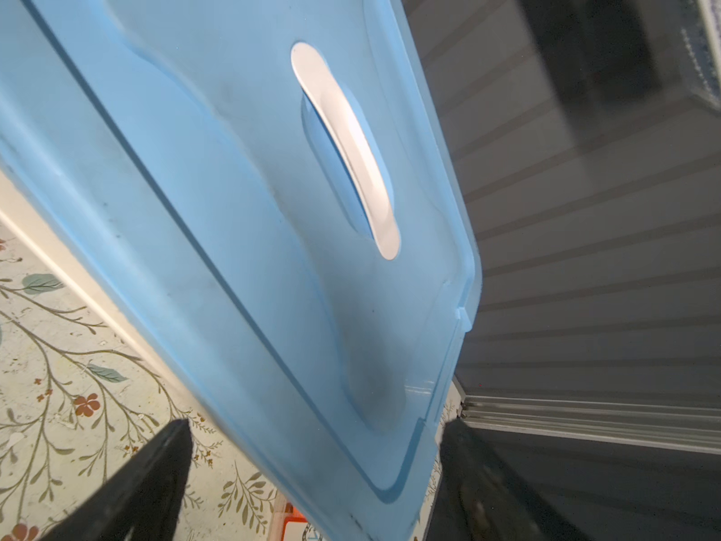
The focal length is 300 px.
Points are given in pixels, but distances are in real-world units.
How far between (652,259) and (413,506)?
39.6 centimetres

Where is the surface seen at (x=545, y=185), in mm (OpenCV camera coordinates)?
(216, -95, 393)

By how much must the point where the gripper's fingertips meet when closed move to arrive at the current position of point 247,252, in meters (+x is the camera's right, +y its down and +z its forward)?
(-0.025, -0.054, 0.006)

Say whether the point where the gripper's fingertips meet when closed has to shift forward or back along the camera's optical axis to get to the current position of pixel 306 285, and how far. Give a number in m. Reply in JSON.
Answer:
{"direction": "forward", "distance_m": 0.030}

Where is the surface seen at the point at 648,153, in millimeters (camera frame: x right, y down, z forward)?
(281, -108, 342)

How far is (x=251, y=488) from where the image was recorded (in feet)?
0.906

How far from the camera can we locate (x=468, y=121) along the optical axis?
392mm

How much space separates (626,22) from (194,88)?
385 millimetres

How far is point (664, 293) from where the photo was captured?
0.402m

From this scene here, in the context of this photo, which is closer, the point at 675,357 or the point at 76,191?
the point at 76,191

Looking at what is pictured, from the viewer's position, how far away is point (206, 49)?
3.85 inches

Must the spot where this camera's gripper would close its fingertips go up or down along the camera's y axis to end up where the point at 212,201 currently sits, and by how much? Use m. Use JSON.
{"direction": "up", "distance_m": 0.069}

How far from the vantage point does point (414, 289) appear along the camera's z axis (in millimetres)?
204

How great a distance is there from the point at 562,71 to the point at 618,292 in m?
0.256

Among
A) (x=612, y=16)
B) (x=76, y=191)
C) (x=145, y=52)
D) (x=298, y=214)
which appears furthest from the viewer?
(x=612, y=16)

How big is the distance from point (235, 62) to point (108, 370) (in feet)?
0.776

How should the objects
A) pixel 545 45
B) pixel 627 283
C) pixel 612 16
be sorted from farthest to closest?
pixel 627 283 → pixel 545 45 → pixel 612 16

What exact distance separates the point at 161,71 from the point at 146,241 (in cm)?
5.2

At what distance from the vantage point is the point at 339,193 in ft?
0.493

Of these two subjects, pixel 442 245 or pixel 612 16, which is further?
pixel 612 16

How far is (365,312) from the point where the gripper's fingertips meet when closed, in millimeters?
70

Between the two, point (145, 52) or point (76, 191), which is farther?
point (145, 52)

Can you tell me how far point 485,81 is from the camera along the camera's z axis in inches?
14.35

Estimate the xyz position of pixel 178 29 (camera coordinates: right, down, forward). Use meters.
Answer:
(-0.060, -0.074, 0.091)

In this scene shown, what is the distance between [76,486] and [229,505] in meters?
0.120

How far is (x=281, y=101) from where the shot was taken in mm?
124

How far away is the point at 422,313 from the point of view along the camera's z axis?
0.210 metres
